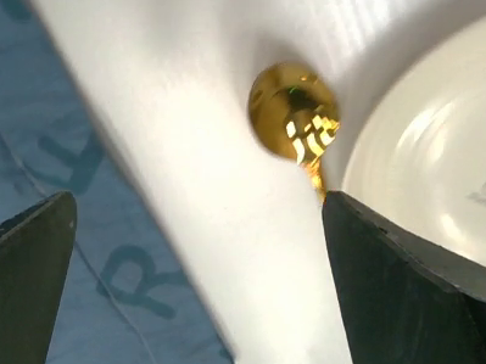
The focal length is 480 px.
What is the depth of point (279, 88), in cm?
20.4
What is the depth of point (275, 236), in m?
0.276
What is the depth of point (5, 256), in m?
0.096
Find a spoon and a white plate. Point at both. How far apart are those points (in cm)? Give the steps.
Spoon: at (291, 105), depth ≈ 20.8 cm
White plate: at (475, 154), depth ≈ 24.3 cm
Gap in the image plane ≈ 10.3 cm
Depth gap = 24.3 − 20.8 = 3.5 cm
Straight-line distance = √(gap in the image plane² + depth gap²) = √(10.3² + 3.5²) = 10.9 cm
